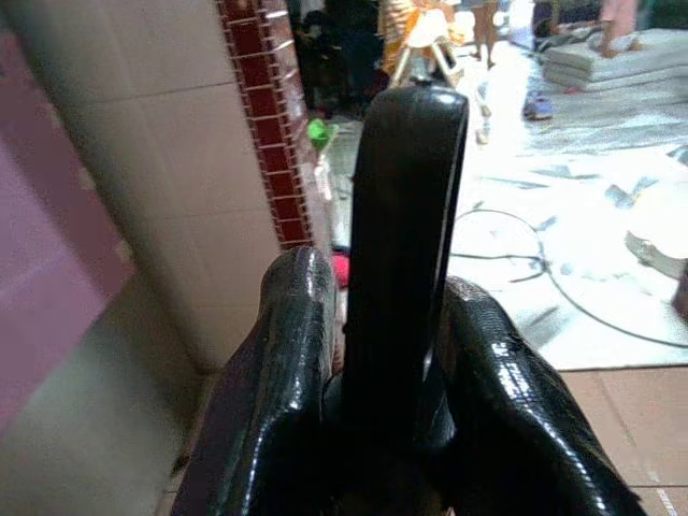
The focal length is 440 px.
- Is it the case that point column 378, row 479 is closer to the camera than point column 272, row 165? Reply YES or NO.
- YES.
- Depth reading at point column 199, row 212?
- 90.2 cm.
- Let me check the distance from point column 34, row 200 to point column 378, row 479.
- 73.4 cm.
- please estimate depth for point column 646, row 255
- 129.5 cm.
- Say whether point column 34, row 200 is located less than 28 cm from the camera that shot this. Reply YES or NO.
- NO.
- Distance of point column 541, row 361 from the lens?
- 6.3 cm.
- does point column 626, row 280 exceed 300 cm in distance from the camera
Reply YES or NO.
- NO.
